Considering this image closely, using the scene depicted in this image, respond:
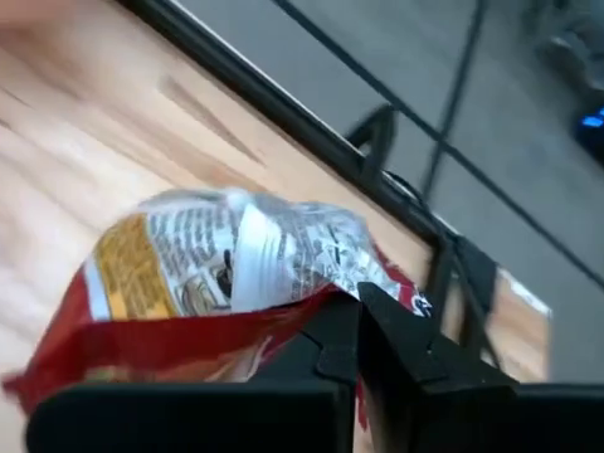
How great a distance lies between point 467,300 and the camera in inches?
16.14

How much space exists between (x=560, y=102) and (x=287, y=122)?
3415mm

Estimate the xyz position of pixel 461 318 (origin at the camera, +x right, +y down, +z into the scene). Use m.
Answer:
(0.160, 0.093, 0.404)

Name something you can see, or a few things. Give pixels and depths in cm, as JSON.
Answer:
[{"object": "red snack bag", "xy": [186, 296], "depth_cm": 10.3}]

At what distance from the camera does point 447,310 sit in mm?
392

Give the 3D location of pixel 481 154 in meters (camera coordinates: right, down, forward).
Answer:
(0.989, -0.398, 2.219)

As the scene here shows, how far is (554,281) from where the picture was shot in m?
2.129

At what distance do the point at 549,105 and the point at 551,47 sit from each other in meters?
0.535

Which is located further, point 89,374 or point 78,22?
point 78,22

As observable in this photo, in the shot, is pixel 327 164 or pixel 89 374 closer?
pixel 89 374

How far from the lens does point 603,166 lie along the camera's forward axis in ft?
9.960

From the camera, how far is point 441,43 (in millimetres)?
2433

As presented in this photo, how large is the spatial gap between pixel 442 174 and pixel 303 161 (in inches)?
68.35

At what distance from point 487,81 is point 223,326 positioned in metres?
2.907

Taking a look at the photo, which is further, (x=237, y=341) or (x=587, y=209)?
(x=587, y=209)

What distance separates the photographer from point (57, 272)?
0.254 metres

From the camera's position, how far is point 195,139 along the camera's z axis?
33.7 centimetres

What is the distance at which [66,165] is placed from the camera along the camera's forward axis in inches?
11.00
